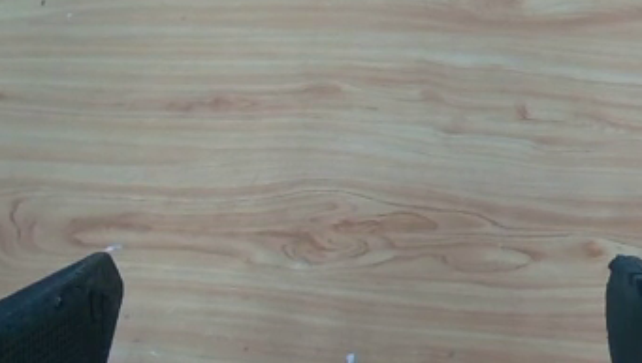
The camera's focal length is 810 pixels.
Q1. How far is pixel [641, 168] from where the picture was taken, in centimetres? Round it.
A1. 40

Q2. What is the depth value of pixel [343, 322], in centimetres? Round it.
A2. 41

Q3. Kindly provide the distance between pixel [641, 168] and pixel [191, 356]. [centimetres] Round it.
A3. 25

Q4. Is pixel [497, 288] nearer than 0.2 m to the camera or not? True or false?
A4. False

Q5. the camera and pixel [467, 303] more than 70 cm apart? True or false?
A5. False

